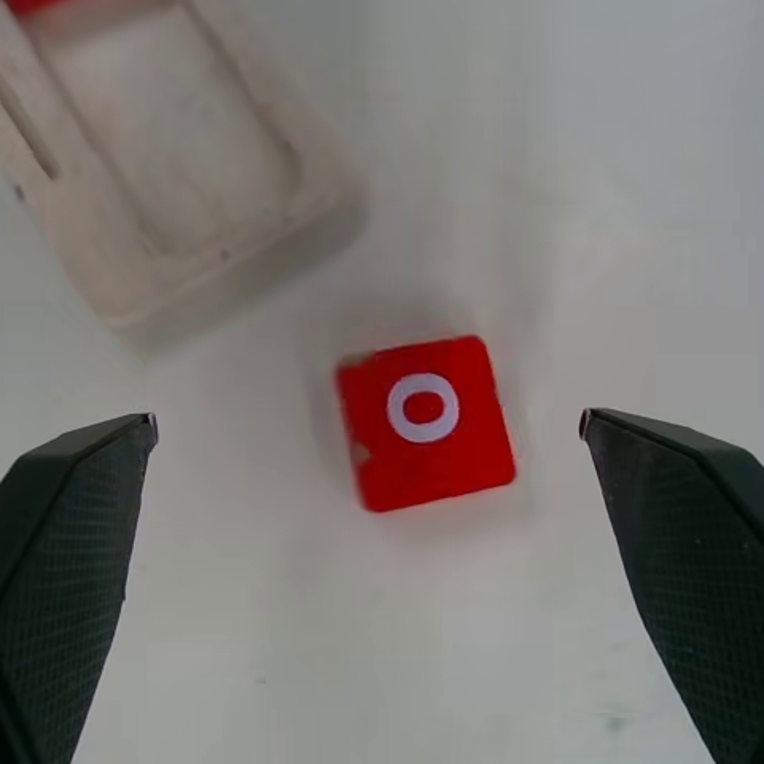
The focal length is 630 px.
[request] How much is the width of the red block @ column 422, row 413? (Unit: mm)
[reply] 32 mm
